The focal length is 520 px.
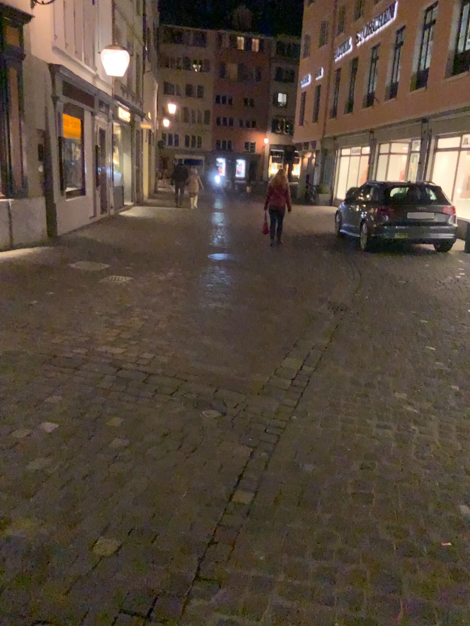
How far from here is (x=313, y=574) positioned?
187 cm

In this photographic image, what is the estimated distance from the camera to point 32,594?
1.71m

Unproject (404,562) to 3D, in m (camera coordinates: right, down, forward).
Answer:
(0.63, 0.95, 1.93)

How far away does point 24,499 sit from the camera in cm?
218

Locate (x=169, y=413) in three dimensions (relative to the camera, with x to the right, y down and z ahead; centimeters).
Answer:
(-38, 63, 306)

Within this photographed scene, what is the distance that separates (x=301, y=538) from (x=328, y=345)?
2.54 metres

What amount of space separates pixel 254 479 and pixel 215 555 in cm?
54

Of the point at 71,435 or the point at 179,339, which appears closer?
the point at 71,435

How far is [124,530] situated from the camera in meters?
2.05

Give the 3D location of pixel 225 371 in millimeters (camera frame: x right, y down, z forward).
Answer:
(-64, 473, 3754)

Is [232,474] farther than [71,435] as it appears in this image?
No

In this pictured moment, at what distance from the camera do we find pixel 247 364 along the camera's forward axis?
3928mm

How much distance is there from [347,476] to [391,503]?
0.26 metres

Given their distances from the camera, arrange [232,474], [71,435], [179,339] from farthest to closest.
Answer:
[179,339]
[71,435]
[232,474]

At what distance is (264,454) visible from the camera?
8.83ft

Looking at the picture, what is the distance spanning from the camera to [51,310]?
4.92 m

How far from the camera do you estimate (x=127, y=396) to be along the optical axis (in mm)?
3225

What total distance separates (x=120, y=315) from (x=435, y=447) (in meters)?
3.10

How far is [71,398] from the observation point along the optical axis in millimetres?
3119

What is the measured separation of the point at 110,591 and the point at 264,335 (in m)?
3.04

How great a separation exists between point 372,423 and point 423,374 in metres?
1.04

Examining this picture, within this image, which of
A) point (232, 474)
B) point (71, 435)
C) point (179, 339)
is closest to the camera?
point (232, 474)
